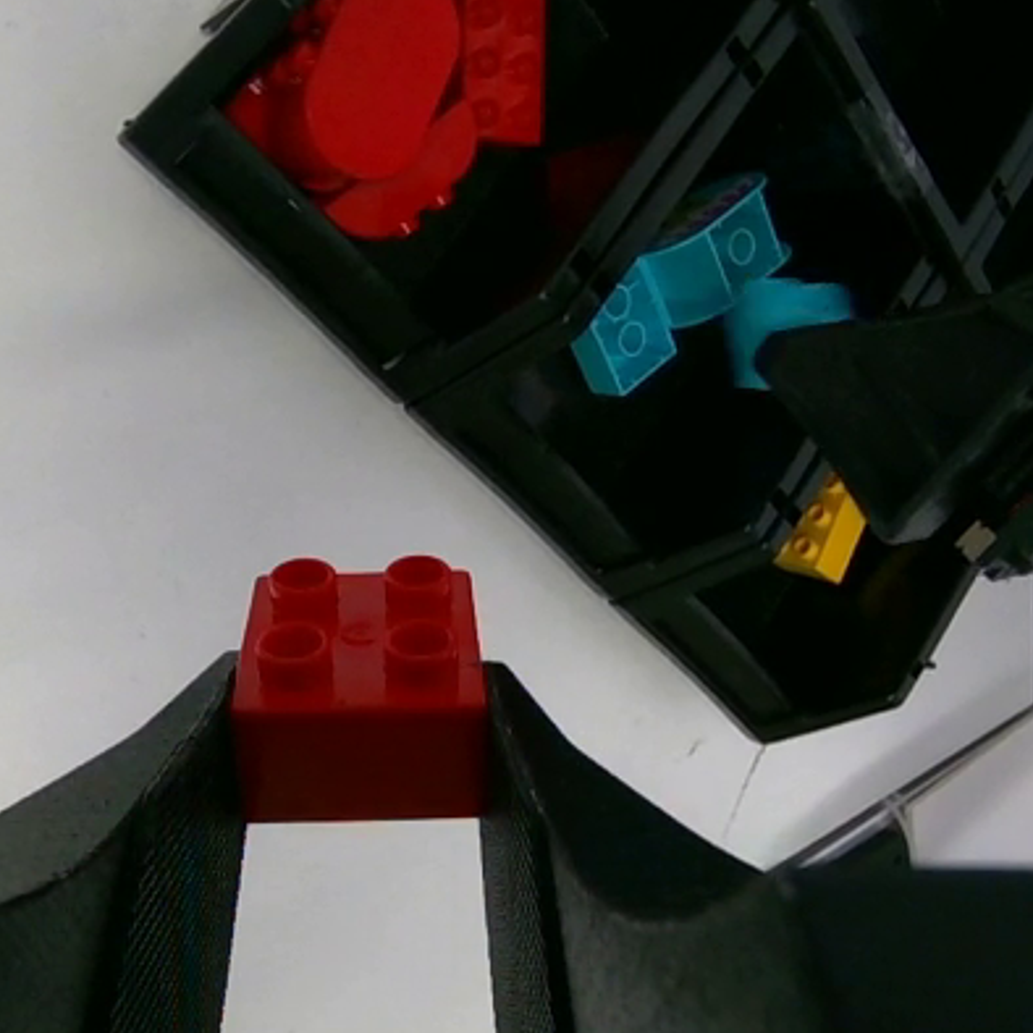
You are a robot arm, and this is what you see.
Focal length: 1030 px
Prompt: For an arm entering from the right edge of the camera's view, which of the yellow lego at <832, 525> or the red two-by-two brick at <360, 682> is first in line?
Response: the yellow lego

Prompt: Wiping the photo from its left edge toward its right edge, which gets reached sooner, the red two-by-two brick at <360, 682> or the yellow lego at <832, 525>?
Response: the red two-by-two brick

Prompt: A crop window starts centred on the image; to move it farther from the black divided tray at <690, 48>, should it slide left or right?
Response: left

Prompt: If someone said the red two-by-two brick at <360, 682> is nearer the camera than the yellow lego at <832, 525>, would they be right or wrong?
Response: right

